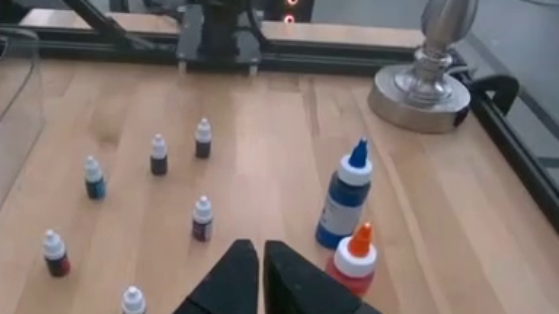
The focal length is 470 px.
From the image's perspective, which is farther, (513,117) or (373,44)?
(513,117)

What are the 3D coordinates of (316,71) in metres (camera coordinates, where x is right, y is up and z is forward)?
(0.053, 0.128, 0.749)

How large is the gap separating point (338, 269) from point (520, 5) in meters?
3.983

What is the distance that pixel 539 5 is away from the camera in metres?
3.806

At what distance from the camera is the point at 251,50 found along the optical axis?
0.727 m

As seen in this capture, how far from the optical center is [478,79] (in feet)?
2.371

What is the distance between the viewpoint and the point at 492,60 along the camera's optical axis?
9.619 ft

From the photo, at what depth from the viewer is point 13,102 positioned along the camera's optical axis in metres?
0.452

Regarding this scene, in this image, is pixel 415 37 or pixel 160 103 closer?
pixel 160 103

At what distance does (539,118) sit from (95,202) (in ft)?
8.031

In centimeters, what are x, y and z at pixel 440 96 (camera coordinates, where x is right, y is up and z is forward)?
(20.5, 7.7, 65.9)

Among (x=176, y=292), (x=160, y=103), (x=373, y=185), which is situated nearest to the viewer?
(x=176, y=292)

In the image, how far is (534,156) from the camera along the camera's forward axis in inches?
24.11

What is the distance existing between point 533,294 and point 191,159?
1.202 ft

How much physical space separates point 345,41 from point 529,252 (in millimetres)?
457

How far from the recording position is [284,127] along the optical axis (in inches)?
24.68

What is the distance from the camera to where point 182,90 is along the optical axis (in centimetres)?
66.6

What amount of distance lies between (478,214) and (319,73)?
0.322 metres

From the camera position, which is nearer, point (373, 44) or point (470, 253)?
point (470, 253)

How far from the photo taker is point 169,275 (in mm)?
412

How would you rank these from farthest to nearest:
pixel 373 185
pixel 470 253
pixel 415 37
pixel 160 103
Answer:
pixel 415 37 > pixel 160 103 > pixel 373 185 > pixel 470 253

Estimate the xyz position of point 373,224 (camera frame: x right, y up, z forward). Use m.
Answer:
(0.095, -0.070, 0.504)

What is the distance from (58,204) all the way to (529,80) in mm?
2814
